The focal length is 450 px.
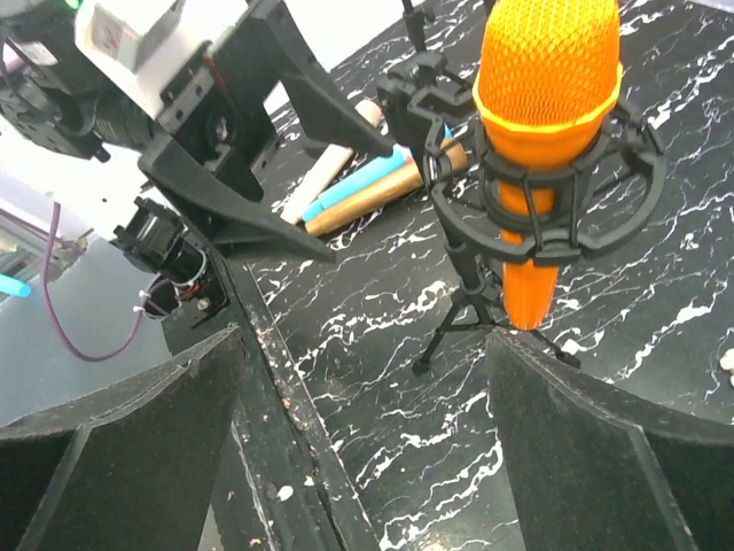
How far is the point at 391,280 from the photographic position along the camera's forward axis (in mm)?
555

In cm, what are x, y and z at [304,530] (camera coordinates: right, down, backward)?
(-6.3, 25.1, -44.7)

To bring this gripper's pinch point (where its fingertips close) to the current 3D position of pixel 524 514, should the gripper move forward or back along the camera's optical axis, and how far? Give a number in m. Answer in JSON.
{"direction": "back", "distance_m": 0.038}

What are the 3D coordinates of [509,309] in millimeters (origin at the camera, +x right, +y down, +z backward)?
(98, 20, -308)

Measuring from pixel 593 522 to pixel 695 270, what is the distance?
0.45m

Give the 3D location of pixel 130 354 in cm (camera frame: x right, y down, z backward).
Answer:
(-35.7, 11.1, -67.2)

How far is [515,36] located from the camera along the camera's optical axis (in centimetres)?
13.4

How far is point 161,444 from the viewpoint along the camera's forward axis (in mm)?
90

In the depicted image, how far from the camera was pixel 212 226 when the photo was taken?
27.8cm

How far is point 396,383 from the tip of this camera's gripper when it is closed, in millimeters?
349

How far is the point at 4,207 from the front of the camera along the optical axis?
2.540 feet

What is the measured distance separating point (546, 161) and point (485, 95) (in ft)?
0.11

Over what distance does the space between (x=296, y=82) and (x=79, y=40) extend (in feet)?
0.41

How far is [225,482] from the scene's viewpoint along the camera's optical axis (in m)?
0.50

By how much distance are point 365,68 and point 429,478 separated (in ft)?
2.27

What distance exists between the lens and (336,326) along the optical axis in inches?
21.77

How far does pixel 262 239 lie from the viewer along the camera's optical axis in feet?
0.92

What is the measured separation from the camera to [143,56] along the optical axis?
0.746 ft

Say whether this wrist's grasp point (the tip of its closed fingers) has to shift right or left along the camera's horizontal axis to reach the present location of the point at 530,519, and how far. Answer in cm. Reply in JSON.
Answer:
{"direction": "right", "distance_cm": 4.1}

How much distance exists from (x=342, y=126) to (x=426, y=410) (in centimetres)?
28.9

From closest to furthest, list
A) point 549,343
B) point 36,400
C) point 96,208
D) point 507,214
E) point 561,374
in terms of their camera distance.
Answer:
point 561,374
point 507,214
point 549,343
point 96,208
point 36,400

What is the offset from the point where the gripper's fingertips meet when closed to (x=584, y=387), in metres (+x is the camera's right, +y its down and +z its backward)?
(0.047, 0.003, 0.056)

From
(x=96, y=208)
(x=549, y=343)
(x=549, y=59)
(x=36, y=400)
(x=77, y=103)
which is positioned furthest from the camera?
(x=36, y=400)

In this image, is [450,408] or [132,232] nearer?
[450,408]

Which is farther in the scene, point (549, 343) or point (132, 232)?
point (132, 232)

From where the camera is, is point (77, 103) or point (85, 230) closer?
point (77, 103)

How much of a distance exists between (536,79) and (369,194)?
18.57 inches
